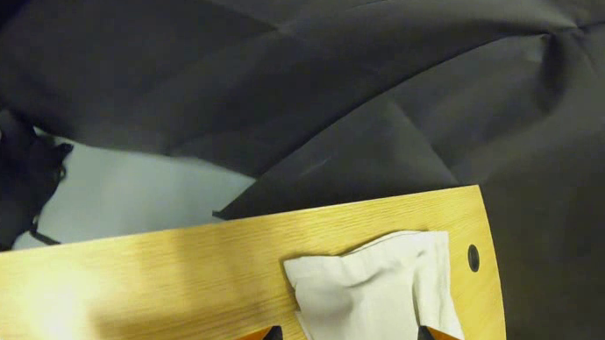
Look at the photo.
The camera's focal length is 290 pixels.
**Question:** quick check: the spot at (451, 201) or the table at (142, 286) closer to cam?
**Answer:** the table at (142, 286)

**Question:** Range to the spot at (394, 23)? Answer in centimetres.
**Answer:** approximately 34.7 cm

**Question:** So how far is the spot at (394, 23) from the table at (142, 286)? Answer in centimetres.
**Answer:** approximately 46.5 cm

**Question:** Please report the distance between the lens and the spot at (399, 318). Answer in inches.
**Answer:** approximately 11.7 in

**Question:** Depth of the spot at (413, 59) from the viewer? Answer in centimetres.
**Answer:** approximately 41.1 cm

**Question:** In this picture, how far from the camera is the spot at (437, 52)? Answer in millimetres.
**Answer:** approximately 387 mm

